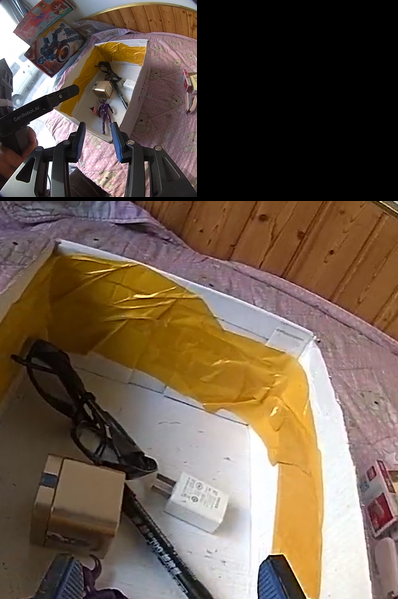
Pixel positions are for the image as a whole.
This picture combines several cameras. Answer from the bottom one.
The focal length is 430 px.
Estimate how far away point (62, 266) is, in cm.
30.6
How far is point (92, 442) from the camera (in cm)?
30.2
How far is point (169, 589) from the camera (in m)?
0.287
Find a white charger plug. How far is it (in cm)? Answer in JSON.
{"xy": [198, 502], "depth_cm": 31.4}
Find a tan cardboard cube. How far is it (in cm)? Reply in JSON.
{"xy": [77, 504], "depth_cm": 25.0}
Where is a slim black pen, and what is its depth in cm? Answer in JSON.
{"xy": [170, 549], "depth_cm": 29.1}
